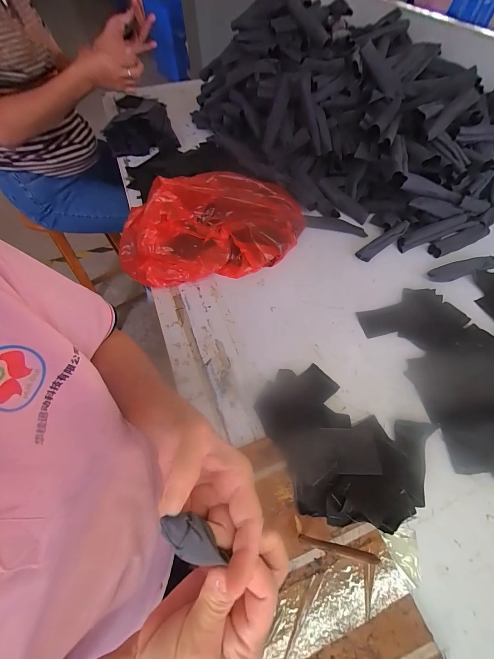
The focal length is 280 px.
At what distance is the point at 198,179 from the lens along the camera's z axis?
0.558 metres

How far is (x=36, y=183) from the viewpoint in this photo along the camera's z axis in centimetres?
80.2

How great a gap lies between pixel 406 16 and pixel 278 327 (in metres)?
0.878

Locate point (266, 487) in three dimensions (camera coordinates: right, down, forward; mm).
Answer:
(26, 206, 362)

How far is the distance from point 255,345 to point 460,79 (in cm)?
77.6

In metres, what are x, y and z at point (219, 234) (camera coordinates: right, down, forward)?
(-0.055, -0.192, 0.564)

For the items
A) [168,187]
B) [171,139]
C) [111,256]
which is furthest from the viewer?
[111,256]

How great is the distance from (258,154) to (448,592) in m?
0.933

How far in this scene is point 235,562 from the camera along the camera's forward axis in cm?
16.7

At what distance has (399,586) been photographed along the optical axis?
0.303 metres

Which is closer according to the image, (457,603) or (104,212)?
(457,603)

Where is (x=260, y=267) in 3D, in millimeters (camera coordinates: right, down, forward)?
(28, -125, 568)

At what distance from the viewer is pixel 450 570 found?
0.318 metres

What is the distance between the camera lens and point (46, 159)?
2.596 feet

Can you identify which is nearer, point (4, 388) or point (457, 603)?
point (4, 388)

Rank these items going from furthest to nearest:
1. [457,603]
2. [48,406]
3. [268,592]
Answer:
[457,603] > [48,406] > [268,592]

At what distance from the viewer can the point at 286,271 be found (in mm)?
583

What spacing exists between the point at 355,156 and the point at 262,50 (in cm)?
32.4

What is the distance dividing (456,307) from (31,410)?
24.99 inches

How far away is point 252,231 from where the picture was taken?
0.554 meters

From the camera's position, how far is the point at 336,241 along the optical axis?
2.062ft

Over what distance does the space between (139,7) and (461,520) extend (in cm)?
121.0

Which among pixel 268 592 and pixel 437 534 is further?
pixel 437 534
